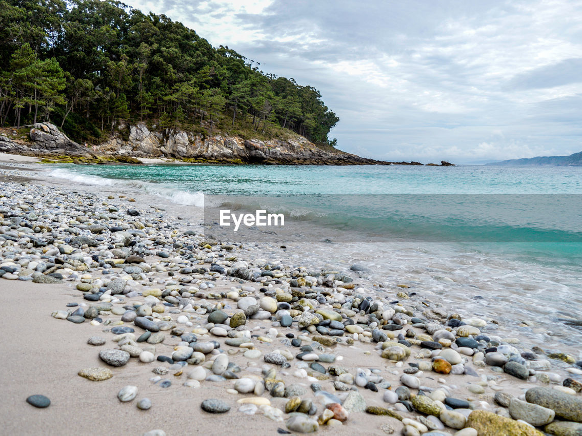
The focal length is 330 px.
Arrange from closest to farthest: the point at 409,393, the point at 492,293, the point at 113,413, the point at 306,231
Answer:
1. the point at 113,413
2. the point at 409,393
3. the point at 492,293
4. the point at 306,231

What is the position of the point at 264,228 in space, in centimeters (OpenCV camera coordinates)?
(-75, 30, 960)

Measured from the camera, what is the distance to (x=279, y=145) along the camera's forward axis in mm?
77269

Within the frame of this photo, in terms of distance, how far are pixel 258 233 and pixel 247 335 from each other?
581cm

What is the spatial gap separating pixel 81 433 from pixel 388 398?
174cm

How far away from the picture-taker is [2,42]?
143 feet

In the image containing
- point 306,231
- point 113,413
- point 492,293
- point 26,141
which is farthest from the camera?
point 26,141

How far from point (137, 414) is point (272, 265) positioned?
392 centimetres

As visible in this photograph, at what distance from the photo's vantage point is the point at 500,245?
25.3 feet

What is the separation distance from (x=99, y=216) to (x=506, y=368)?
864 cm

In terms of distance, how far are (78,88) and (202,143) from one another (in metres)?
20.4

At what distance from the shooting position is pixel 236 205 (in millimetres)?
13141

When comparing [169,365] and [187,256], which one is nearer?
[169,365]

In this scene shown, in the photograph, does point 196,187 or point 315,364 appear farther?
point 196,187

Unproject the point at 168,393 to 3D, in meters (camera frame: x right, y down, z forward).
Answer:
(-0.73, 1.05, 2.01)

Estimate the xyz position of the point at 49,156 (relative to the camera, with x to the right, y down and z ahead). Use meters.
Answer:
(-28.58, -7.32, 40.18)

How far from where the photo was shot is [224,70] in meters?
74.0

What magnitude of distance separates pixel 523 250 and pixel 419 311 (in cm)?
492

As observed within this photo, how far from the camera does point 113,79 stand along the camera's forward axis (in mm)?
57122

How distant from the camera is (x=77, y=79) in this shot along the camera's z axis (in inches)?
2108

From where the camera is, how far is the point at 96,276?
4224 mm

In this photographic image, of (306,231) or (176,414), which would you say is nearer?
(176,414)

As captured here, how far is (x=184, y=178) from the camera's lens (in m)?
25.5
